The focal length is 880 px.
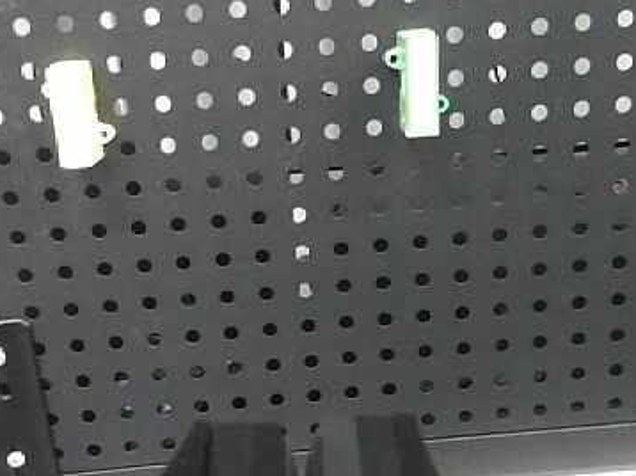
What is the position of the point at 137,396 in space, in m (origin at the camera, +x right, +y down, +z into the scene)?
(-0.075, 0.067, 0.364)

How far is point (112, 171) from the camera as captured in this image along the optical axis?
0.34 meters

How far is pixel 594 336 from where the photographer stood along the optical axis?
1.199 feet

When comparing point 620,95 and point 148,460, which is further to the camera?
point 148,460

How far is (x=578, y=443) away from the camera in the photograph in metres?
0.38

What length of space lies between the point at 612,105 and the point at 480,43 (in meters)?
0.06

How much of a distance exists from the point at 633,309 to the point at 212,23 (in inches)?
8.01

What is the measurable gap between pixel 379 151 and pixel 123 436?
161 mm

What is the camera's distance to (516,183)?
346 mm

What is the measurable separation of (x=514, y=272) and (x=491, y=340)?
0.03 m

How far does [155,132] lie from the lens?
13.12 inches

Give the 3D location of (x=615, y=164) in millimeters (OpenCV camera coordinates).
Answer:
(116, -29, 346)

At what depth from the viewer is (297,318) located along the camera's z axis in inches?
14.03

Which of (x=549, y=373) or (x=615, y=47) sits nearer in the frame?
(x=615, y=47)

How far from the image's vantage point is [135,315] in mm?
354

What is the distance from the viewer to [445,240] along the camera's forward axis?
1.151 ft

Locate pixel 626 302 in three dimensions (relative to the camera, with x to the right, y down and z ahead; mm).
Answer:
(126, 27, 362)

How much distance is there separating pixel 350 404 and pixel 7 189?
0.536 ft

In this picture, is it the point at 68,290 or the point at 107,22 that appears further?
the point at 68,290

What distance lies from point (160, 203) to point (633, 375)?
20.8 cm

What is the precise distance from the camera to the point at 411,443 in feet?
0.34
